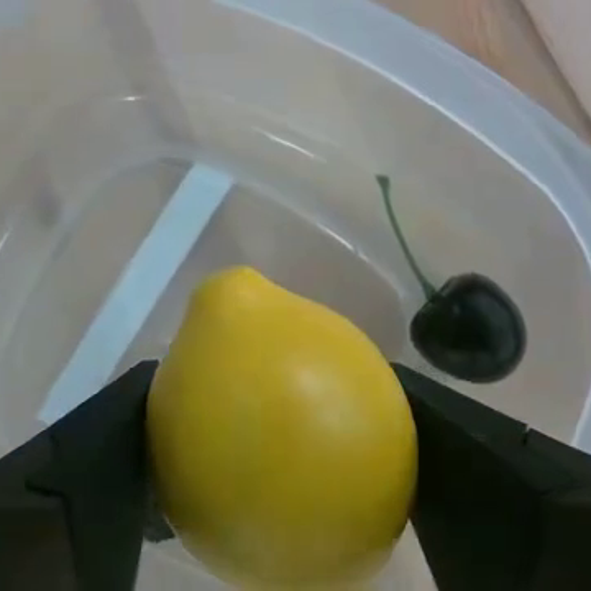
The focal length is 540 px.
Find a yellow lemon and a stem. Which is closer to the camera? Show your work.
Yellow lemon: at (274, 429), depth ≈ 7.2 cm
Stem: at (406, 248), depth ≈ 14.3 cm
Compare the depths: 7.2 < 14.3
Closer: yellow lemon
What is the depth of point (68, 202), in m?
0.154
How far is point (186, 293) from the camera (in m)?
0.148
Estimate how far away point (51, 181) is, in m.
0.155
